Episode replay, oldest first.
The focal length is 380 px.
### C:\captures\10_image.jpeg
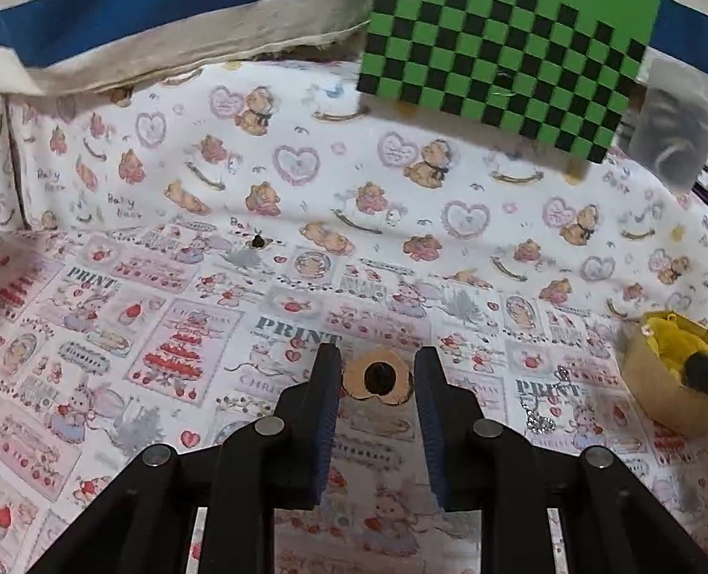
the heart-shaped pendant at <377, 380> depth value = 0.131 m
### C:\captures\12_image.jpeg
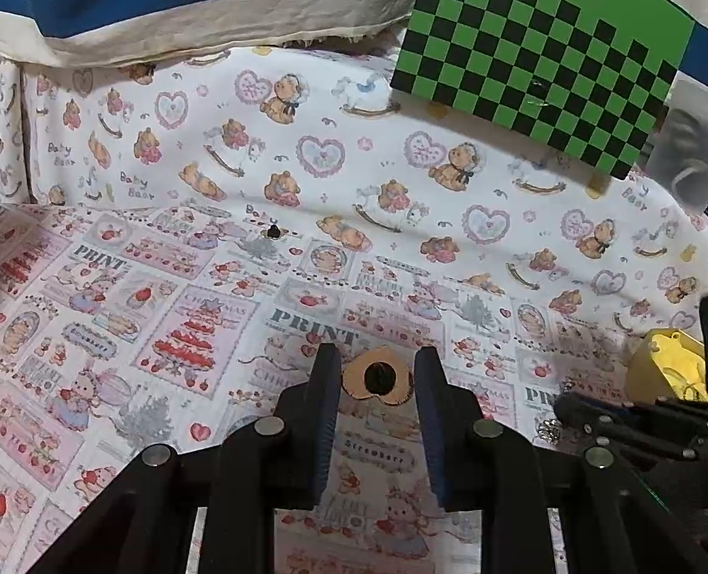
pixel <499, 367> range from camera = 0.243 m
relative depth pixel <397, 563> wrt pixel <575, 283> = -0.151 m
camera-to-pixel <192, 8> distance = 0.189 m
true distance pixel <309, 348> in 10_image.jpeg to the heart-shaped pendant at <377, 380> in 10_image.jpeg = 0.100 m
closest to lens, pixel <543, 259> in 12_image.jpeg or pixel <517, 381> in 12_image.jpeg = pixel <517, 381> in 12_image.jpeg
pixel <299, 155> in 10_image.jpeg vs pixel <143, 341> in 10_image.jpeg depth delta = 0.052 m
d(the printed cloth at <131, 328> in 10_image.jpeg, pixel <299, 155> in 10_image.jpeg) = 0.169 m
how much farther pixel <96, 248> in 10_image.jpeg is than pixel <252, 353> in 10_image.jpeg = 0.051 m
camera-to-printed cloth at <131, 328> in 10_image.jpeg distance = 0.213 m
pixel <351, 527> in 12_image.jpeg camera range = 0.143 m
